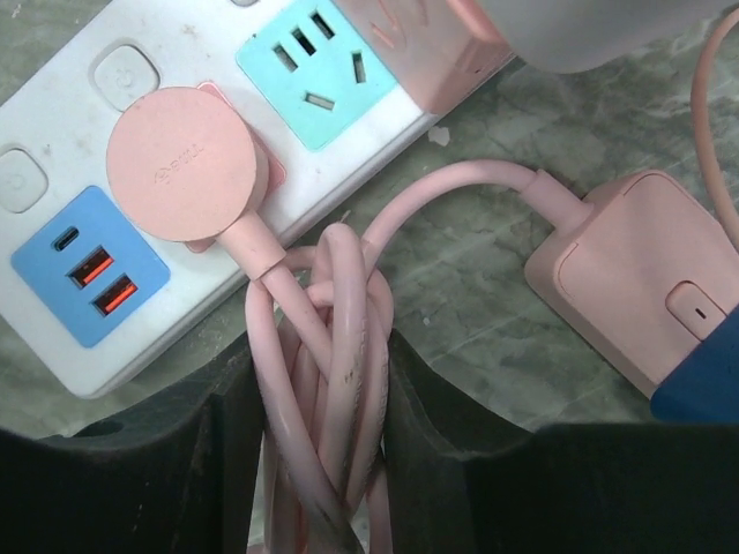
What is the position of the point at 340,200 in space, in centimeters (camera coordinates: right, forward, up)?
(-0.8, 13.8, 2.1)

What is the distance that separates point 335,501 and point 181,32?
122mm

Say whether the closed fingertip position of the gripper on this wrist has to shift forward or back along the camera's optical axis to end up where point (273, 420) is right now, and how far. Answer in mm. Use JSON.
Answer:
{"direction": "back", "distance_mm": 39}

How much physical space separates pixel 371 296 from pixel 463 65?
0.199ft

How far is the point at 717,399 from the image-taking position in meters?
0.125

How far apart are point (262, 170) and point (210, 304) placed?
1.71 inches

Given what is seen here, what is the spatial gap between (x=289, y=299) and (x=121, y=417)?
49mm

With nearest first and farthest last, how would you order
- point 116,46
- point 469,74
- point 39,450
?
point 39,450 → point 469,74 → point 116,46

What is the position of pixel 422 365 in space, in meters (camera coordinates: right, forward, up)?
(0.011, 0.110, -0.019)

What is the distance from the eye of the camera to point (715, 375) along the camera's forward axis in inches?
5.14

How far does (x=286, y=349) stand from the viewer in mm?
125

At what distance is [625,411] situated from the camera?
17.3 cm

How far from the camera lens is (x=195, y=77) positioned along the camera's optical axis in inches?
5.05

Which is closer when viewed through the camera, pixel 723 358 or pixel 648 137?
pixel 723 358

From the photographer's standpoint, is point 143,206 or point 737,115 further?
point 737,115

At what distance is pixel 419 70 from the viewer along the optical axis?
4.42 inches

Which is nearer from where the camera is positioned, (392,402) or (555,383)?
(392,402)

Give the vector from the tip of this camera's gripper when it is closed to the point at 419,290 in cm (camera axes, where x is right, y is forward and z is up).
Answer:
(3.0, 1.9, 1.4)

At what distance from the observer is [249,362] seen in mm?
112

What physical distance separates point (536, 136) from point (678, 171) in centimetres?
4.7

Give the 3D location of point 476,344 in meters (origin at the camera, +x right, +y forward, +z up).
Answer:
(0.035, 0.170, -0.023)

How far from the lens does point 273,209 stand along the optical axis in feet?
0.435

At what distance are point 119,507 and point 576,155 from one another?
0.158 m

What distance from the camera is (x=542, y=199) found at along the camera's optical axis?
15.0 cm

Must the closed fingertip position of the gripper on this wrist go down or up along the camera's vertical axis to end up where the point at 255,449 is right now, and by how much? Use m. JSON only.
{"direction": "down", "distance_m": 0.023}

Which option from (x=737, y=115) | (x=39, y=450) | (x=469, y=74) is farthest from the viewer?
(x=737, y=115)

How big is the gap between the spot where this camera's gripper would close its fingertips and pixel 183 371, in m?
0.057
